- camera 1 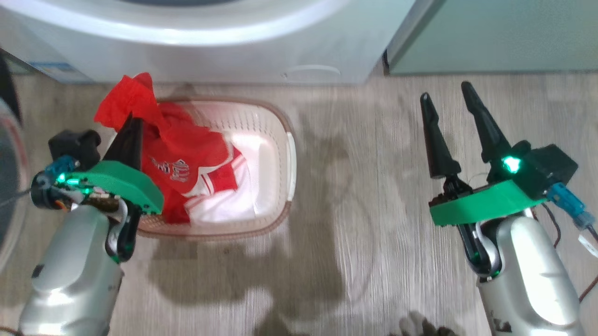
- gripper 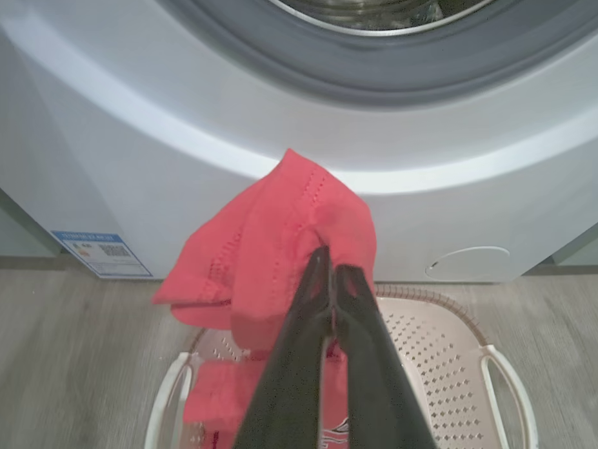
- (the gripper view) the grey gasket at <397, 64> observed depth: 215 millimeters
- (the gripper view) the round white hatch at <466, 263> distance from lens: 404 millimeters
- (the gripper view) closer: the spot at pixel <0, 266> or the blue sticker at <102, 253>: the blue sticker at <102, 253>
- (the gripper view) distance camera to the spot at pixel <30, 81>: 206 millimeters
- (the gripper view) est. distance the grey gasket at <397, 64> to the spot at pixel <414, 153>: 80 millimeters
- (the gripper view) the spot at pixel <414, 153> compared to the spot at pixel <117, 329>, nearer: the spot at pixel <414, 153>
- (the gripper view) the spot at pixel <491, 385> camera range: 285 millimeters
